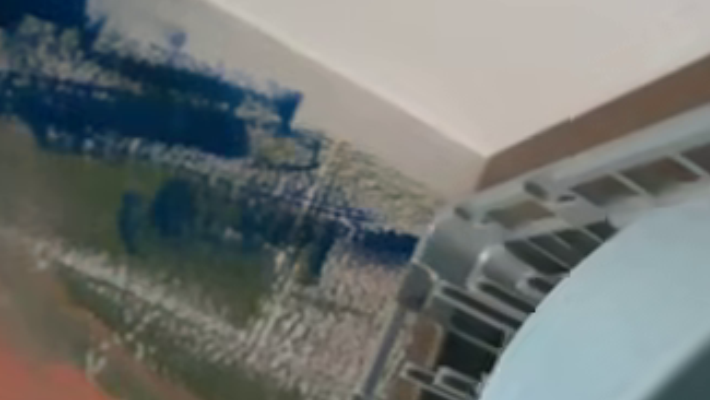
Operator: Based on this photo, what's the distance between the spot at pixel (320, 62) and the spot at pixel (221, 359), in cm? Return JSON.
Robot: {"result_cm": 30.8}
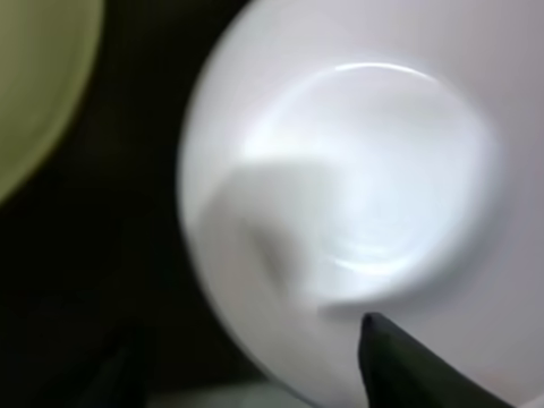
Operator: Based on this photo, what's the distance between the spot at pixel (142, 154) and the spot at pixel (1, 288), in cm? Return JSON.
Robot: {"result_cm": 6.6}
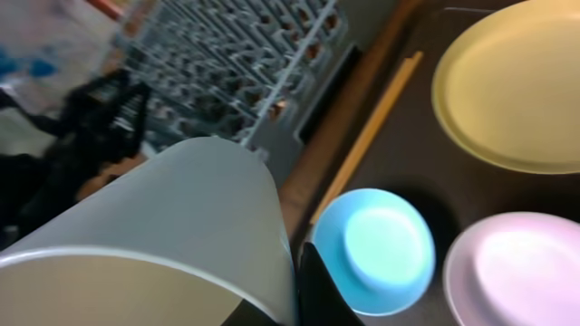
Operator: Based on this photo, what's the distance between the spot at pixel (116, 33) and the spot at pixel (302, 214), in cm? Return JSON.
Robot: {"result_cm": 56.1}
